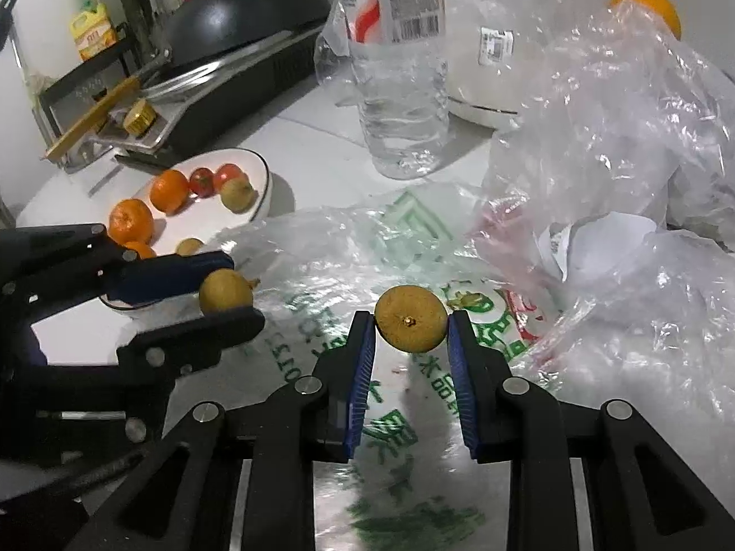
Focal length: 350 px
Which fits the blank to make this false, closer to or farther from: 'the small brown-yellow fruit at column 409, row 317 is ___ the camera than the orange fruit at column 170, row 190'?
farther from
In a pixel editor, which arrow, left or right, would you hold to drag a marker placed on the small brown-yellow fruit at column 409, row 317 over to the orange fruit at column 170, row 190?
left
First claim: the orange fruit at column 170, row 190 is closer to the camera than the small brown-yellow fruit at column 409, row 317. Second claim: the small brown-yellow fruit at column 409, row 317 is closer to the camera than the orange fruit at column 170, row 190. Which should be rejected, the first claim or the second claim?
the first claim
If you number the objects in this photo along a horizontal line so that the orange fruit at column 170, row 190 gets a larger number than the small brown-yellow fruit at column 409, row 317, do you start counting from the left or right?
right
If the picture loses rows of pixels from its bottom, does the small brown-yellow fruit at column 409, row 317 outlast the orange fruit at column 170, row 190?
no
